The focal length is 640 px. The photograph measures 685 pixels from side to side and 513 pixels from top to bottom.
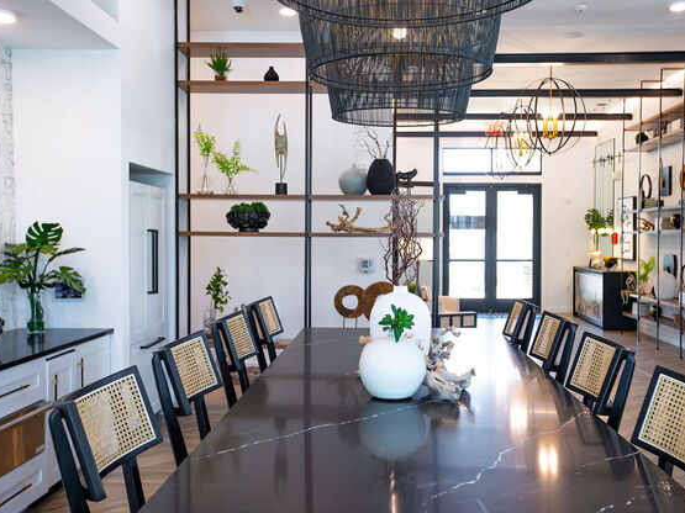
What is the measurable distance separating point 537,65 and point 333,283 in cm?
314

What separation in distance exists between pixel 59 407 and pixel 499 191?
34.6 feet

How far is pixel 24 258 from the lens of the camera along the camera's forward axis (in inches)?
144

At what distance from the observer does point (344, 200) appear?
5.08 meters

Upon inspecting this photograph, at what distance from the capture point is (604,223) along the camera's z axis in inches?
398

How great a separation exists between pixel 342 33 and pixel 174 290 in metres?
3.41

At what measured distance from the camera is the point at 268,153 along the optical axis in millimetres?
5695

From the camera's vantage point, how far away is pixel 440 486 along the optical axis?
1.37m

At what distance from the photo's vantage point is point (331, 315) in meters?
5.60

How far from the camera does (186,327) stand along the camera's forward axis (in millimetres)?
5276

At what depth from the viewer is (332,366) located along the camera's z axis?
2.67 m

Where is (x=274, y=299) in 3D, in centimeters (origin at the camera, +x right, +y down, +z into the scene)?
(-60, 38, 570)

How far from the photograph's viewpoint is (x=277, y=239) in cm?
575

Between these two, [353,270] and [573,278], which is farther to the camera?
[573,278]

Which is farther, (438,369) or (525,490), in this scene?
(438,369)

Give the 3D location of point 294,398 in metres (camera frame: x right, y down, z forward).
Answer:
(-0.16, 0.48, 2.14)

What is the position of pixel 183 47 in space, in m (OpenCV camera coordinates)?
(-1.22, -1.61, 4.95)

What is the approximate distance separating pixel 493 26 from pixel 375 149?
11.5 ft

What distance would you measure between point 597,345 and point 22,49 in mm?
3559

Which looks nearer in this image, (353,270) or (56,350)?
(56,350)

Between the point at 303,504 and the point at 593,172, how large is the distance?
431 inches

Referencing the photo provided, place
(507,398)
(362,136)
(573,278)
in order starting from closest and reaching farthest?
(507,398) → (362,136) → (573,278)

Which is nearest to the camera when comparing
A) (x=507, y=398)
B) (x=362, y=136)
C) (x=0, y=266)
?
(x=507, y=398)
